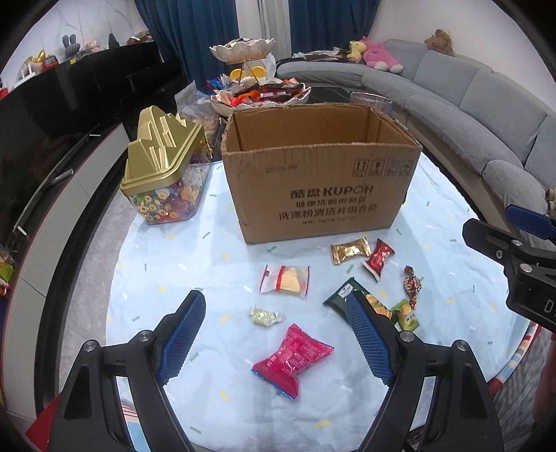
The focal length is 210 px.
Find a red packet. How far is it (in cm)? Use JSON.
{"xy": [379, 259], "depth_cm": 26.2}
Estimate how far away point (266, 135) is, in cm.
32.3
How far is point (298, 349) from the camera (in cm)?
19.7
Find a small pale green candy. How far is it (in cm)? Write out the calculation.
Position in the image: (266, 317)
Endpoints: (249, 314), (282, 321)
Size in pixels = √((282 − 249)² + (321 − 314)²) = 34 px
Actual size ≈ 3.9 cm
Depth = focal length × actual size / size in pixels = 210 × 3.9 / 34 = 24.1 cm
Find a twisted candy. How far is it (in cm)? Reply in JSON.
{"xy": [412, 285], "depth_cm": 23.3}
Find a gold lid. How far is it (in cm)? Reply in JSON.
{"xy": [163, 174], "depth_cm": 28.5}
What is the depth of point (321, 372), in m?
0.199
